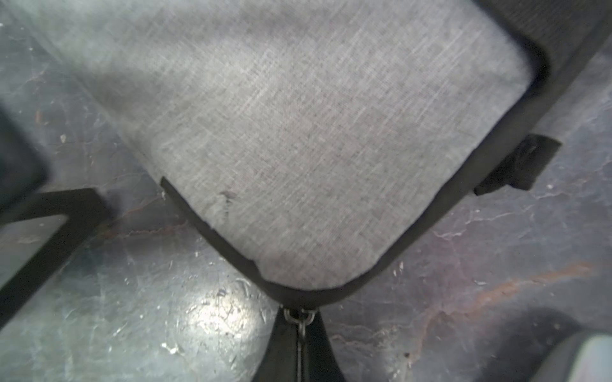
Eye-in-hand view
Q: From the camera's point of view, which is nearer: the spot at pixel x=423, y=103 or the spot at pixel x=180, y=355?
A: the spot at pixel x=423, y=103
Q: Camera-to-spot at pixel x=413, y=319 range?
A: around 0.100 m
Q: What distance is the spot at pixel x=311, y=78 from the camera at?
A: around 0.079 m
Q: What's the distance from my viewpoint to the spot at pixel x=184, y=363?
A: around 0.105 m
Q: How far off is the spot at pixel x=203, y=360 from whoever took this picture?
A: around 0.104 m
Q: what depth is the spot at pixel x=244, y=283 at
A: around 0.107 m
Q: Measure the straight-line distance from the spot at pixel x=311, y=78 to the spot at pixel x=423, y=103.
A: around 0.042 m
